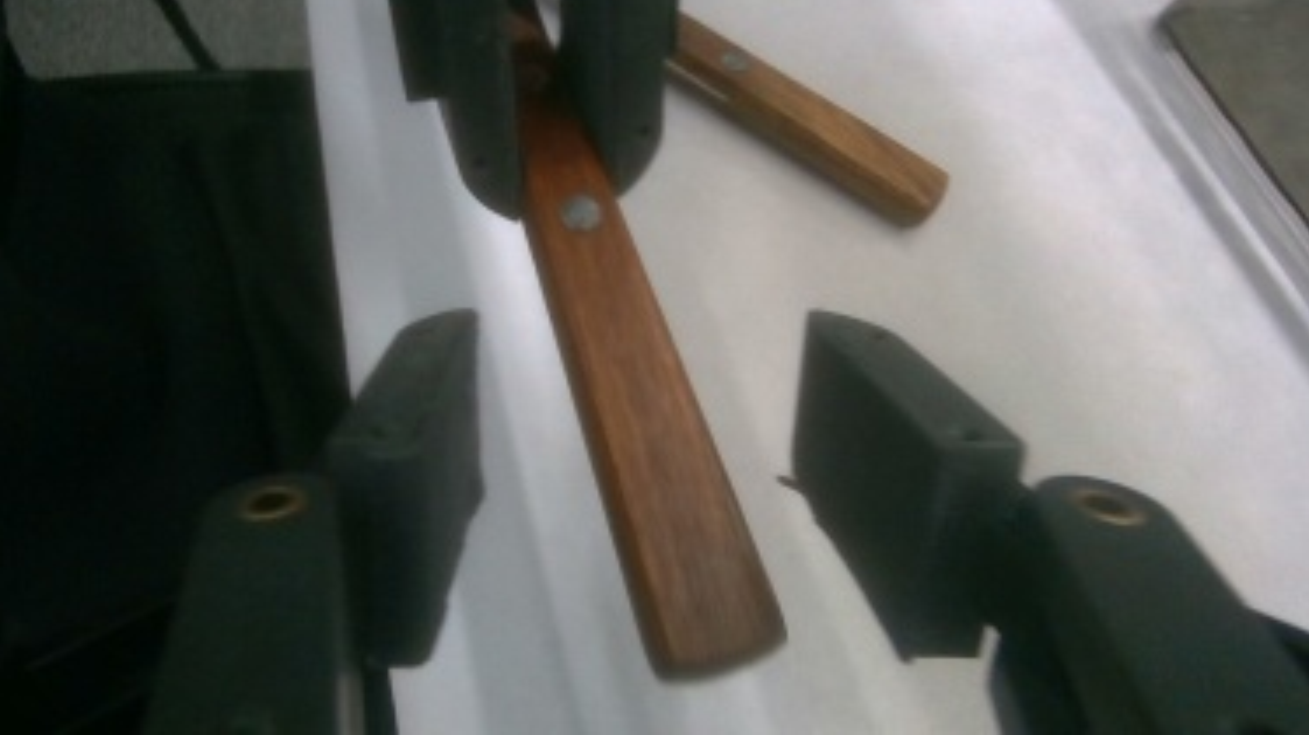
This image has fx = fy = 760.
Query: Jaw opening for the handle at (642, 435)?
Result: 1.5 centimeters
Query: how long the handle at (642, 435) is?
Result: 9.0 centimeters
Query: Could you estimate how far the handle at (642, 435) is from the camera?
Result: 10.0 centimeters
